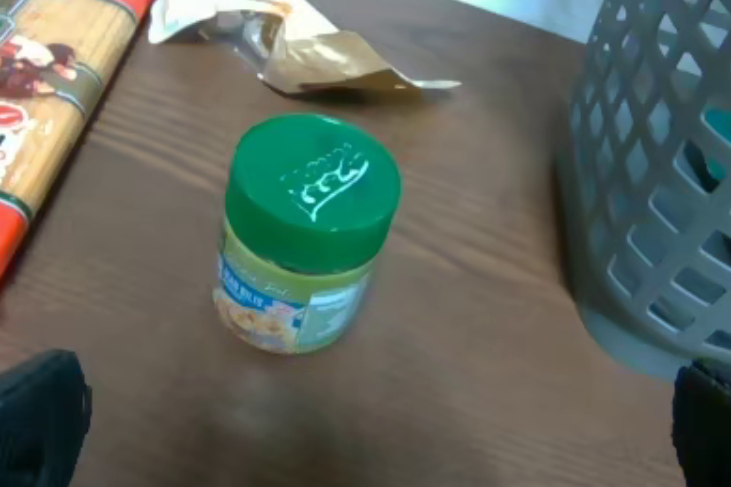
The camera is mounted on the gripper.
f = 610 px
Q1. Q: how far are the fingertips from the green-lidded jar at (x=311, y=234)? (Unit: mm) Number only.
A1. 118

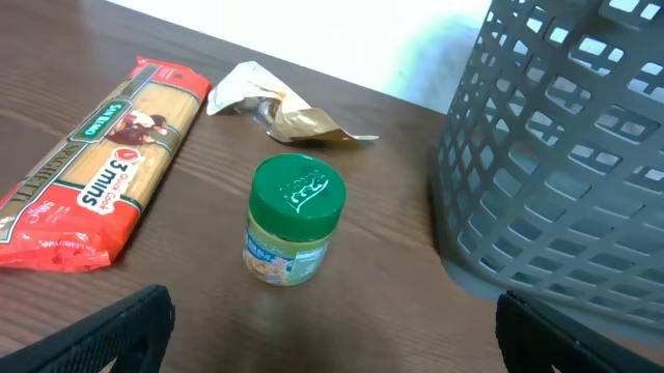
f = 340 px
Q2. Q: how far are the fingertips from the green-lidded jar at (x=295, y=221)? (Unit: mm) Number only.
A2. 119

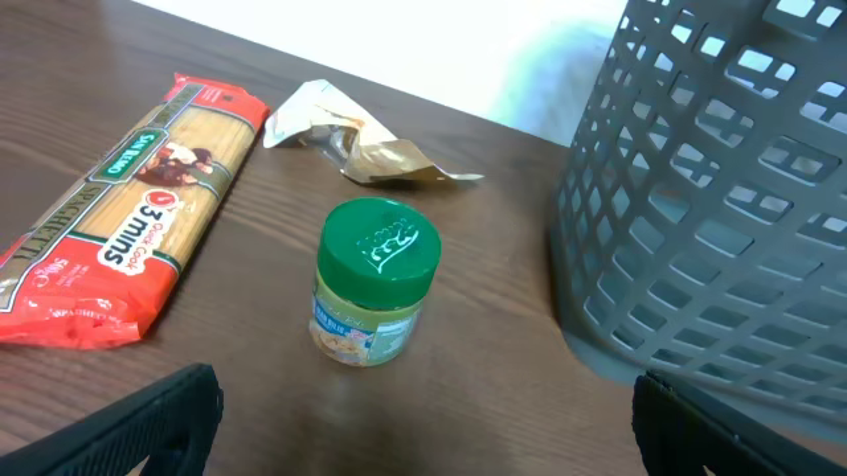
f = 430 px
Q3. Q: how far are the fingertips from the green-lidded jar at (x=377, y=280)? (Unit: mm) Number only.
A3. 117

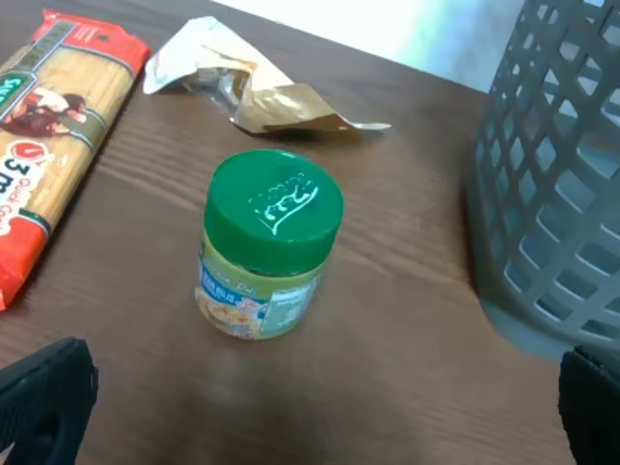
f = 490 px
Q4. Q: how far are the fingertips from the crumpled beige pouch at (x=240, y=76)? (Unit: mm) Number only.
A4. 346

